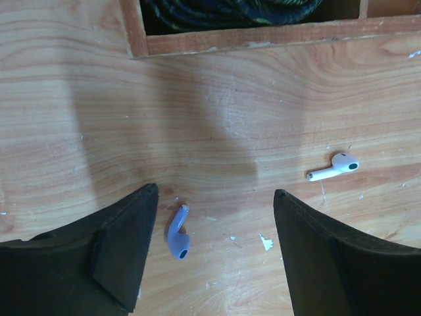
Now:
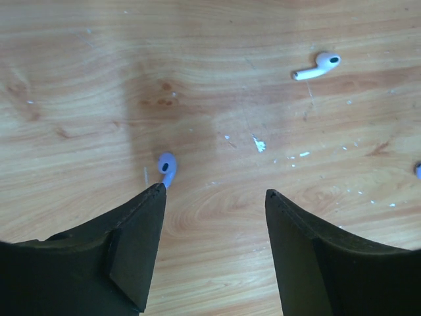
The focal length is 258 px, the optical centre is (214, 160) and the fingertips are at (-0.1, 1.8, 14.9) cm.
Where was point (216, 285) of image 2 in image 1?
out of view
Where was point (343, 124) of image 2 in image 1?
[354, 217]
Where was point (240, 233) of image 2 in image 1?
out of view
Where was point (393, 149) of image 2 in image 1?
[400, 238]
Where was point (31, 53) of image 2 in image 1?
[8, 161]
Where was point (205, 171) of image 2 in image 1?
[206, 272]
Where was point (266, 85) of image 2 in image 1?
[278, 186]
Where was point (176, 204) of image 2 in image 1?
[172, 307]
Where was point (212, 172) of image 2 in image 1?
[214, 273]
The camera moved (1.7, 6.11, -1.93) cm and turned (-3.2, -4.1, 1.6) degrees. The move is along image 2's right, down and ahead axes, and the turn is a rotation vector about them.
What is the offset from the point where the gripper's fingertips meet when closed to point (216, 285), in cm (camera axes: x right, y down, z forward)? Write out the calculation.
In image 1: out of view, so can't triangulate
Depth by eye ≈ 25.8 cm
Right of the camera = (x − centre x) × depth / focal length = (216 − 214) × 25.8 / 258 = 0.2 cm
Down from the camera = (y − centre y) × depth / focal length = (285 − 160) × 25.8 / 258 = 12.5 cm
Offset = (right, down, depth) − fingertips = (0.2, 12.5, 25.8) − (-0.1, 1.8, 14.9) = (0.3, 10.7, 10.9) cm
Between the fingers? no
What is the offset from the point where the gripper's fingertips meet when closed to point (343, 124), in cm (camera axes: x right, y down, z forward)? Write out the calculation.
In image 1: (354, 217)
Lens distortion: small
Without the rotation = (354, 217) rotated by (3.2, 4.1, -1.6) degrees = (379, 200)
Shift in y = 200 − 124 = 76 px
Pixels from centre = 200 − 160 = 40 px
Depth = (focal length × move down − pixels from centre × move ahead) / shift = (258 × 6.11 − 40 × (-1.93)) / 76 = (1576.38 − (-77.2)) / 76 = 1653.58 / 76 = 21.8 cm
Right of the camera = (x − centre x) × depth / focal length = (343 − 214) × 21.8 / 258 = 10.9 cm
Down from the camera = (y − centre y) × depth / focal length = (124 − 160) × 21.8 / 258 = -3.0 cm
Offset = (right, down, depth) − fingertips = (10.9, -3.0, 21.8) − (-0.1, 1.8, 14.9) = (11.0, -4.8, 6.9) cm
Between the fingers? no
